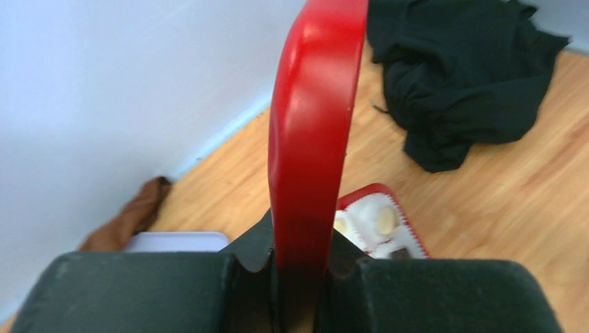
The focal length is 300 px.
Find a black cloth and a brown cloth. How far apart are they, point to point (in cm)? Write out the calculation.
Black cloth: pixel (465, 55), depth ≈ 46.8 cm
Brown cloth: pixel (109, 238), depth ≈ 51.5 cm
Difference in the image plane ≈ 66.3 cm
Depth difference = 51.5 − 46.8 = 4.7 cm
Distance = √(difference in the image plane² + depth difference²) = √(66.3² + 4.7²) = 66.5 cm
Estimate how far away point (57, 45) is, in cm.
40.1
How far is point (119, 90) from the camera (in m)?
0.48
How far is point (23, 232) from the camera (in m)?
0.50
